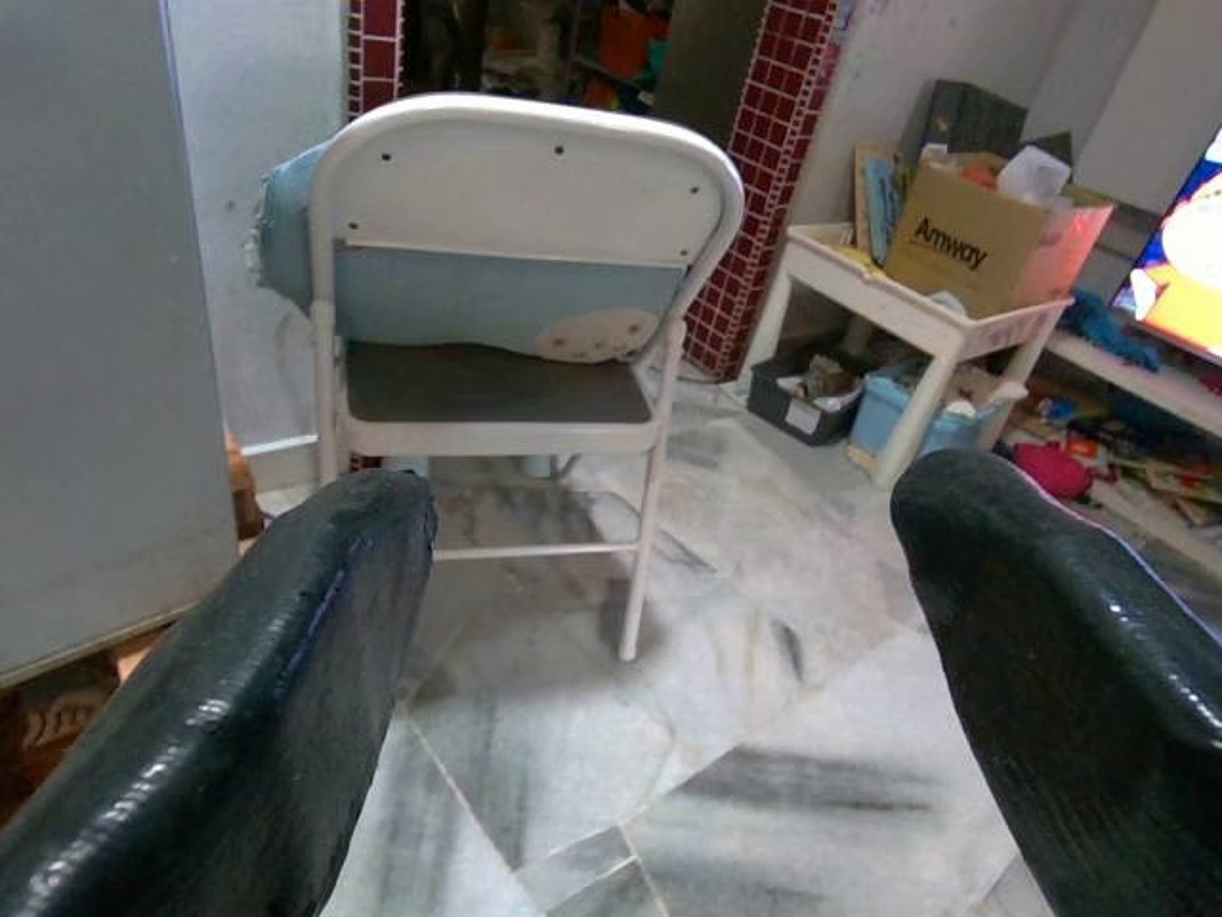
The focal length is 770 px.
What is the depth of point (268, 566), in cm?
6.8
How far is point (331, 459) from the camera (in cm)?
88.1
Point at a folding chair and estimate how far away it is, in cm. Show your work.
Position in the image: (508, 289)
Opposite edges: (297, 306), (673, 398)
Size in pixels = sqrt((673 - 297)^2 + (398 - 306)^2) = 387 px
True size: about 45.5 cm
Depth = focal length * true size / size in pixels = 770 * 45.5 / 387 = 90.5 cm
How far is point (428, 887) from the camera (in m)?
0.841
